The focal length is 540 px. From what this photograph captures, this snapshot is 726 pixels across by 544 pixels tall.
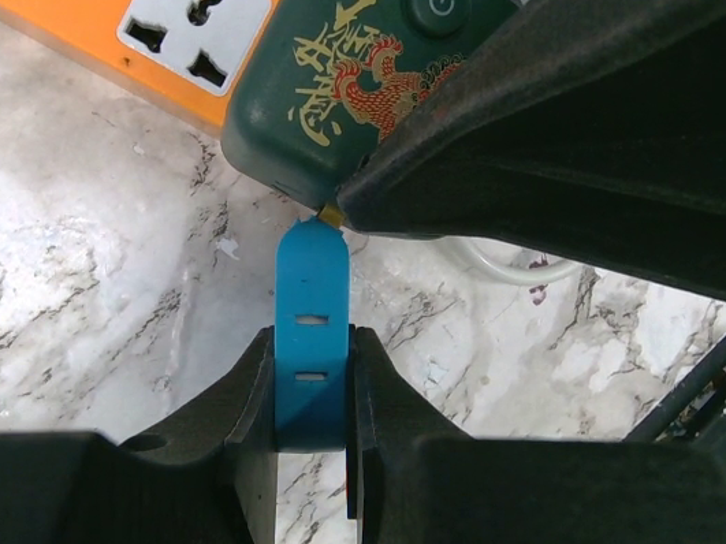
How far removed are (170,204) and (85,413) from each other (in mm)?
75

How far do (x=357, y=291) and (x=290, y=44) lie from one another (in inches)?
4.54

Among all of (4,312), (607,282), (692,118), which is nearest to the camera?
(692,118)

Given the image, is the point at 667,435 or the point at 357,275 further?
the point at 667,435

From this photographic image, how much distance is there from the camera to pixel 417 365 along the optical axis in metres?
0.215

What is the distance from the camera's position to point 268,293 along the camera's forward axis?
19.4 cm

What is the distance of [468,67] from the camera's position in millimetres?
75

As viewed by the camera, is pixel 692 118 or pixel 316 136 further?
pixel 316 136

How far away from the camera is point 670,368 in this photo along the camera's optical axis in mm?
262

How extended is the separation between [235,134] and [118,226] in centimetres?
8.9

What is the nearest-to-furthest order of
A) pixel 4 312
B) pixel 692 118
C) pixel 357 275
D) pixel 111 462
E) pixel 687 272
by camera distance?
pixel 111 462 < pixel 692 118 < pixel 687 272 < pixel 4 312 < pixel 357 275

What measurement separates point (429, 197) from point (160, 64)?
100mm

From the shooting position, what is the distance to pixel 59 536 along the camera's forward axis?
1.20 inches

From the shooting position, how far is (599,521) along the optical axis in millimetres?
32

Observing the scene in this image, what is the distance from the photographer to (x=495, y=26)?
0.379 feet

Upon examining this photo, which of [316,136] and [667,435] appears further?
[667,435]

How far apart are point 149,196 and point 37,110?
0.043 metres

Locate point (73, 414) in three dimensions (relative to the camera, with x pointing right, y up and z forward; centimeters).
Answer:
(-9.6, -4.7, 17.2)

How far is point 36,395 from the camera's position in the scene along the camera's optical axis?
0.168 metres

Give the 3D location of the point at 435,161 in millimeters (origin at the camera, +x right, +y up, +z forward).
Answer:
(11, 17, 85)

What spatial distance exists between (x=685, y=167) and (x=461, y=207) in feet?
0.119

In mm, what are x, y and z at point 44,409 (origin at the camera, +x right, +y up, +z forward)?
(-104, -45, 169)

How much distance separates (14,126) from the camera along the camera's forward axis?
165mm
